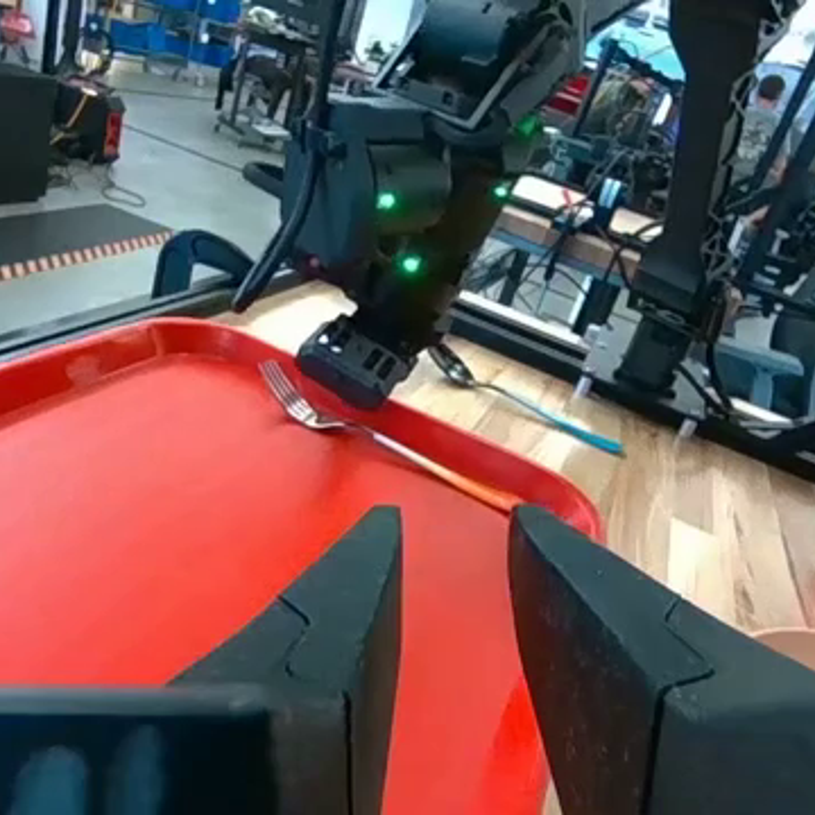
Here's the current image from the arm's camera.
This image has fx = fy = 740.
Bucketing x into two bins where bin 0 is the left half, which does the part of the tray at (x=32, y=524) fall in, column 0 or column 1? column 0
If the gripper's shell got scuffed by the fork at (x=297, y=408), which side, left or right in the camera's view, would the scuff most likely be on? left
